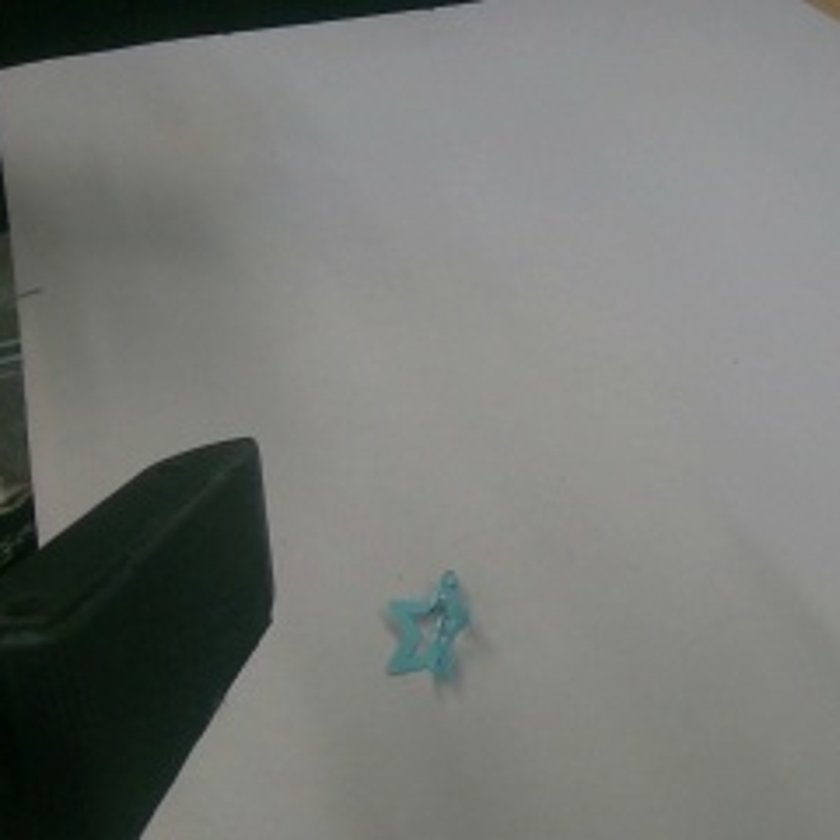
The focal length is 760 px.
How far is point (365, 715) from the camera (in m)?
0.192
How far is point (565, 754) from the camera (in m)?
0.188
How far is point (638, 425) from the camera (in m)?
0.263
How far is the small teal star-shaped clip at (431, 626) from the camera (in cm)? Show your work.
Physical size ≈ 2.0 cm
Endpoints: (393, 626), (467, 626)
Apparent size = 467 - 393 = 74 px
Distance = focal length × physical size / apparent size = 760 × 2.0 / 74 = 20.5 cm
